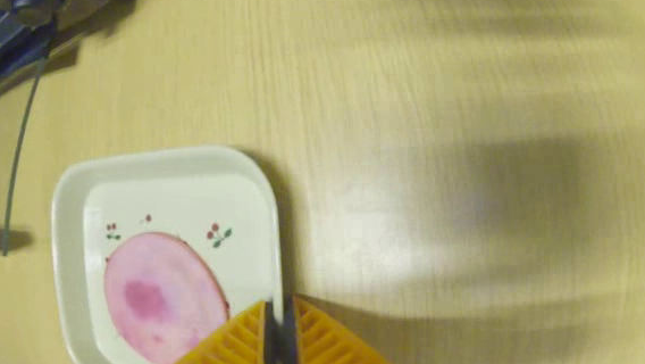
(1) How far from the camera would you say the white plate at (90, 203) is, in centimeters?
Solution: about 17 centimeters
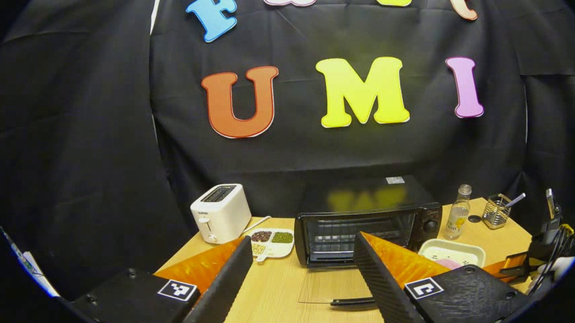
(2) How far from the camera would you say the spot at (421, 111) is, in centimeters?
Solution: about 66 centimeters
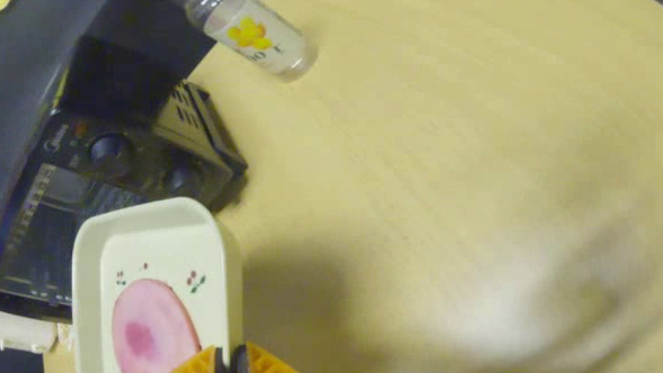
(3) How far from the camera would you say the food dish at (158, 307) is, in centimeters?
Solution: about 16 centimeters
